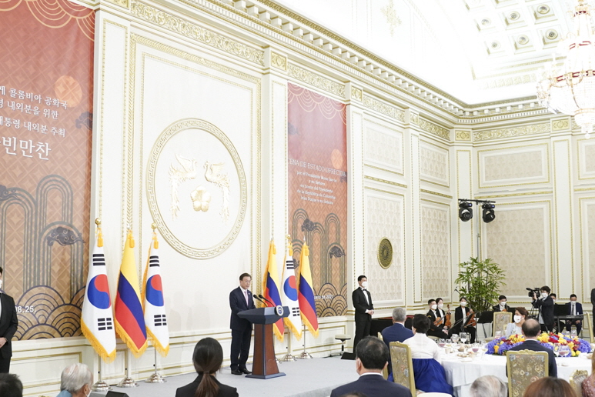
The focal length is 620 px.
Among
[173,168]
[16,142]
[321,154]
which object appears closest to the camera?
[16,142]

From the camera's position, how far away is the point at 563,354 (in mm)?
6549

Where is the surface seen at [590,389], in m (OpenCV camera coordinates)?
(2.04, 1.33, 4.04)

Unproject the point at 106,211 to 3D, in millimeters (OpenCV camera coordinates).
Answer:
(-2419, 183, 8165)

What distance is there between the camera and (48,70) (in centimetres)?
790

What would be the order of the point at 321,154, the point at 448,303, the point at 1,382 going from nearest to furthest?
the point at 1,382 < the point at 321,154 < the point at 448,303

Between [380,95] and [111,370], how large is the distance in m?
8.11

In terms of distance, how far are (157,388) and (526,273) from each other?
1052 cm

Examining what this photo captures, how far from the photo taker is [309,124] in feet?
37.9

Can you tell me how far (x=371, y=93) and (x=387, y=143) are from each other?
1.18m

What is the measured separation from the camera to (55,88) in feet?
26.0

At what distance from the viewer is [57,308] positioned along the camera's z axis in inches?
301

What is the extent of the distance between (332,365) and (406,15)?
27.6 feet

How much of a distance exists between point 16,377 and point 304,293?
8035mm

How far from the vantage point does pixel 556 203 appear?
1488cm

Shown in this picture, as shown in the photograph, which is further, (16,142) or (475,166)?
(475,166)

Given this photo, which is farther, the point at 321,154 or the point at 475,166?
the point at 475,166

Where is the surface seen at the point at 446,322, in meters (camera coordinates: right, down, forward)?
(3.14, 2.62, 12.60)

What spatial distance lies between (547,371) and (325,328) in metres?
6.19

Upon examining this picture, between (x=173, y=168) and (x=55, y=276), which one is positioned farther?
(x=173, y=168)

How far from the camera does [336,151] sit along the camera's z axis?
12085 mm

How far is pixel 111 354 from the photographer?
758cm

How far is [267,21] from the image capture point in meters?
10.5
